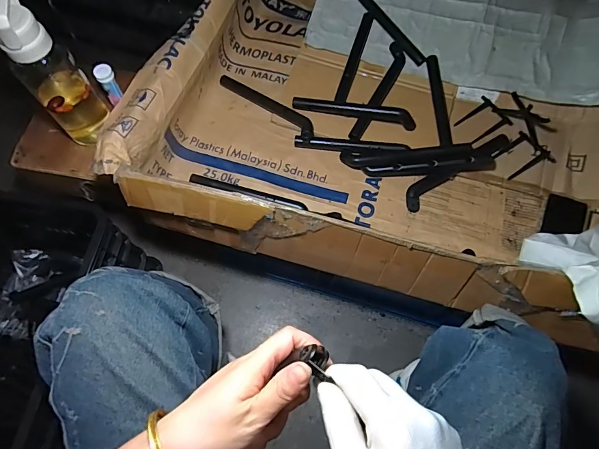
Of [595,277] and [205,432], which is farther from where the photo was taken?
[595,277]

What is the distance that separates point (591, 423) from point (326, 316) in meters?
0.61

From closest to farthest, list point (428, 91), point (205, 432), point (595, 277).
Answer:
1. point (205, 432)
2. point (595, 277)
3. point (428, 91)

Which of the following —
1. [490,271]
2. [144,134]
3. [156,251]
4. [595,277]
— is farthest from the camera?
[156,251]

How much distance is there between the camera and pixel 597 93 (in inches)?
27.84

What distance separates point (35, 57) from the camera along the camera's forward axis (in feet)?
1.83

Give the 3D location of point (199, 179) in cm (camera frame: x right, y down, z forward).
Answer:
(-18.9, -8.6, 72.0)

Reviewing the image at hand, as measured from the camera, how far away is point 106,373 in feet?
1.35

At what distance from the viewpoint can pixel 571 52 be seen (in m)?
0.74

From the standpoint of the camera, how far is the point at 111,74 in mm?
694

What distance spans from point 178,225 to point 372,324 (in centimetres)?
48.1

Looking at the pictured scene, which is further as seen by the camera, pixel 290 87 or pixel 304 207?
pixel 290 87

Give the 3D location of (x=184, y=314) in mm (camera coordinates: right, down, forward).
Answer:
(-152, 119, 501)

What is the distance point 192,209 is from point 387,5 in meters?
0.61

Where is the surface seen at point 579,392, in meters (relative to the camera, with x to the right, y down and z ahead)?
(0.624, 0.374, 0.860)

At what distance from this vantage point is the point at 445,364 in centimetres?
46.7

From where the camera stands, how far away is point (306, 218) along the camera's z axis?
0.58 metres

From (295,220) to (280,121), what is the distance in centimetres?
28.1

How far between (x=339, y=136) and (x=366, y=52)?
8.13 inches

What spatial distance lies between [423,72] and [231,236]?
52.0cm

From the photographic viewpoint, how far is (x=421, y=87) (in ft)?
2.60

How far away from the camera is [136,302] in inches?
17.86

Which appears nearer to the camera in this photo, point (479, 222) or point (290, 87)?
point (479, 222)
